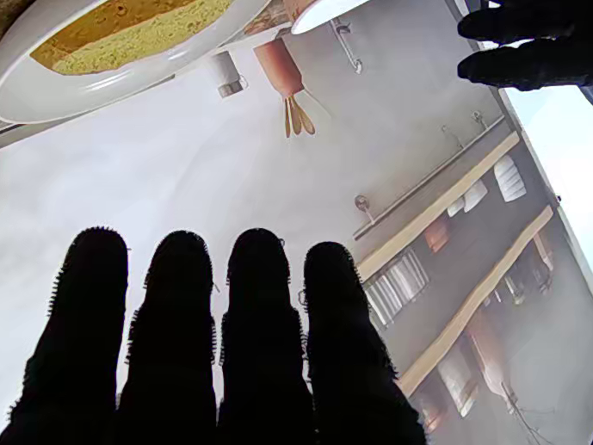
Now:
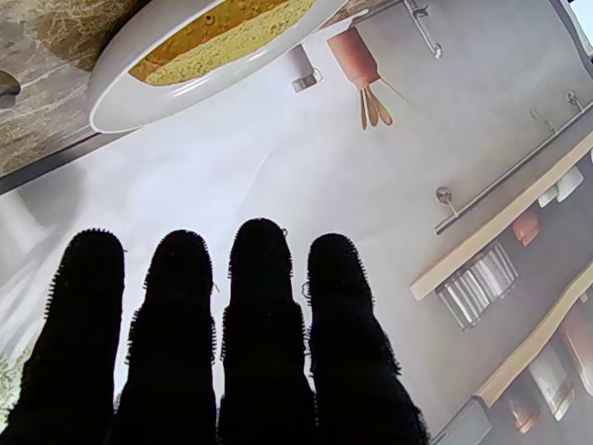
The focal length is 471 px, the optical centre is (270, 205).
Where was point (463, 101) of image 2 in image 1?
[382, 114]
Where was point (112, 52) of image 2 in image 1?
[14, 33]
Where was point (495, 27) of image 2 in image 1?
[411, 47]
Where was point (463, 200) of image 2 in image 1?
[379, 208]
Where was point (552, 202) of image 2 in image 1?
[460, 212]
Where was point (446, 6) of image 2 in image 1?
[368, 25]
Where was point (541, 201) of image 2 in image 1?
[450, 211]
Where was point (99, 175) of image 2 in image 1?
[9, 172]
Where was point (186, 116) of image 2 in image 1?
[106, 116]
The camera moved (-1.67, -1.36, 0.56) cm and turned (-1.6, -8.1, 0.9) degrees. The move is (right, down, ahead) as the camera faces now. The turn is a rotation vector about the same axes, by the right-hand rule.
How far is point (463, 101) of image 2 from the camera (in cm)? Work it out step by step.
Same point in image 1: (382, 114)
Lens distortion: small
With the camera's turn undone = (382, 114) rotated by (1.6, 8.1, -0.9) degrees = (455, 93)
Disparity in x = 455 - 463 = -8 px, too small to triangulate
Estimated depth ≈ 93.1 cm
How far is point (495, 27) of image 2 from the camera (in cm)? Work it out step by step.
Same point in image 1: (411, 47)
Lens distortion: small
With the camera's turn undone = (411, 47) rotated by (1.6, 8.1, -0.9) degrees = (486, 20)
Disparity in x = 486 - 495 = -9 px, too small to triangulate
Estimated depth ≈ 100.5 cm
